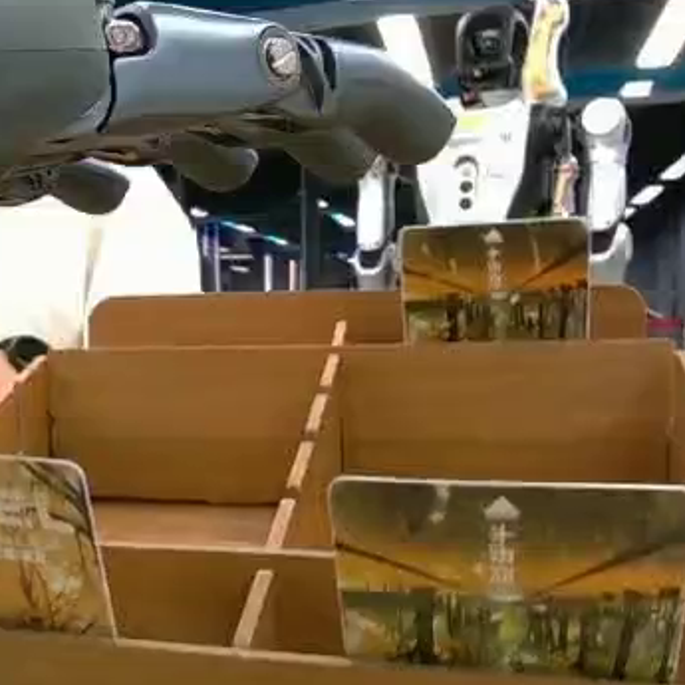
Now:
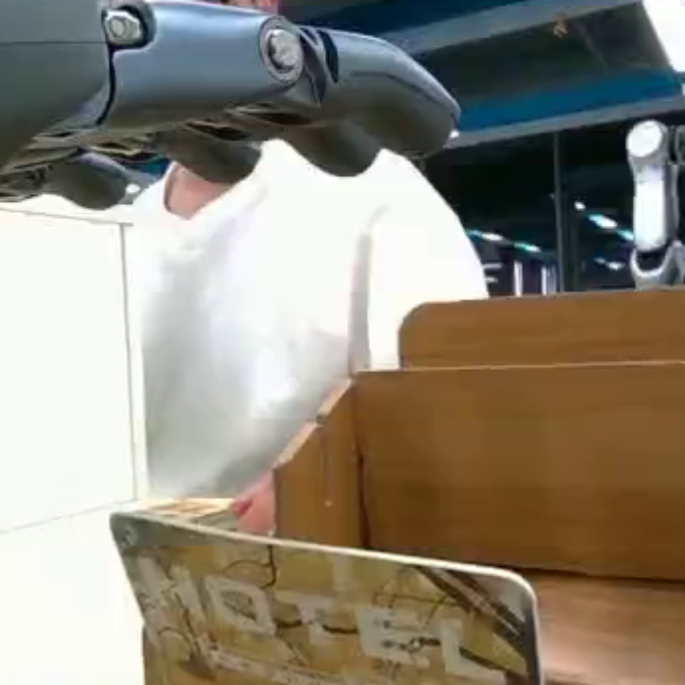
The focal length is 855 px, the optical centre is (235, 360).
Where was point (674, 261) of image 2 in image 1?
[388, 261]
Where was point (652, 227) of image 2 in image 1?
[372, 230]
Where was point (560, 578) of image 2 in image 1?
[192, 507]
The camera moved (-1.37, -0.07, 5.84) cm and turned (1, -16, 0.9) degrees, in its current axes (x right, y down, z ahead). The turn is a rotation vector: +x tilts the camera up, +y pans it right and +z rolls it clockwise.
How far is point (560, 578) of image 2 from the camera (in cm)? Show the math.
Same point in image 1: (192, 507)
Lens distortion: small
Without the rotation = (192, 507) rotated by (-1, 16, -0.9) degrees = (437, 525)
Disparity in x = 437 - 560 = -123 px
Pixels from centre = 437 - 235 = 202 px
Depth = (focal length × move right - pixels from centre × move ahead) / disparity = (855 × (-1.37) - 202 × 5.84) / (-123) = (-1171.35 - 1179.68) / (-123) = -2351.03 / (-123) = 19.1 cm
